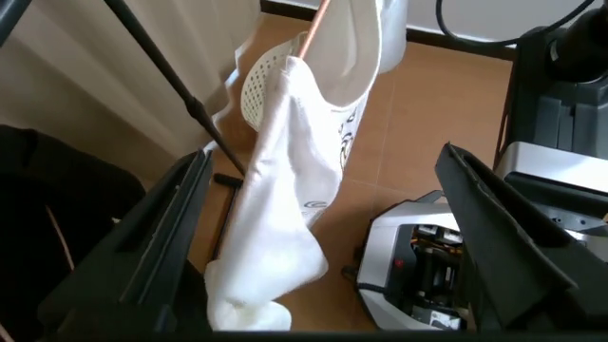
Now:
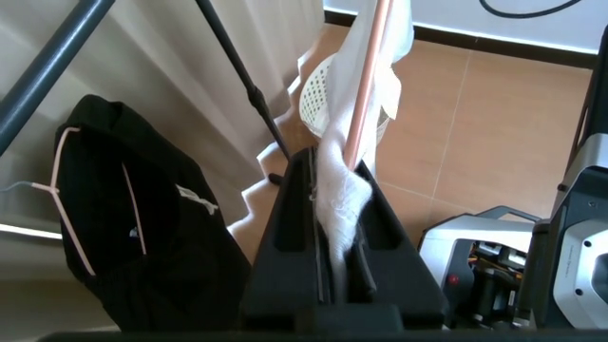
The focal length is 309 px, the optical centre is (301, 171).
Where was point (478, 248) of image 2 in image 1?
[418, 230]
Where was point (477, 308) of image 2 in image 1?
[420, 285]
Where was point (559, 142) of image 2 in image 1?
[480, 126]
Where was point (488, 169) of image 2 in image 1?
[423, 154]
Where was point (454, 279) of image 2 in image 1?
[399, 262]
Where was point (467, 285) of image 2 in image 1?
[411, 266]
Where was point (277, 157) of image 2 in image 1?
[220, 156]
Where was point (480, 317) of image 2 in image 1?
[423, 293]
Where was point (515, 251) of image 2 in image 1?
[449, 230]
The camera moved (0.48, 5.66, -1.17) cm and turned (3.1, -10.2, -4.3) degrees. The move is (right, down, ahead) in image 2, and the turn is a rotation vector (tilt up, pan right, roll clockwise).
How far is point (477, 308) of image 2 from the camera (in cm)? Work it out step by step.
Same point in image 1: (420, 285)
Lens distortion: small
With the camera's turn undone = (420, 285) rotated by (-3.1, 10.2, 4.3) degrees = (481, 328)
Shift in y = 328 − 308 = 20 px
Pixels from centre = 328 − 171 = 157 px
Depth = (focal length × move down − pixels from centre × move ahead) / shift = (309 × 5.66 − 157 × (-1.17)) / 20 = (1748.94 − (-183.69)) / 20 = 1932.63 / 20 = 96.6 cm
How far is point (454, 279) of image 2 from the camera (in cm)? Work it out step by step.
Same point in image 1: (399, 262)
Lens distortion: small
With the camera's turn undone = (399, 262) rotated by (-3.1, 10.2, 4.3) degrees = (458, 298)
Shift in y = 298 − 279 = 19 px
Pixels from centre = 298 − 171 = 127 px
Depth = (focal length × move down − pixels from centre × move ahead) / shift = (309 × 5.66 − 127 × (-1.17)) / 19 = (1748.94 − (-148.59)) / 19 = 1897.53 / 19 = 99.9 cm
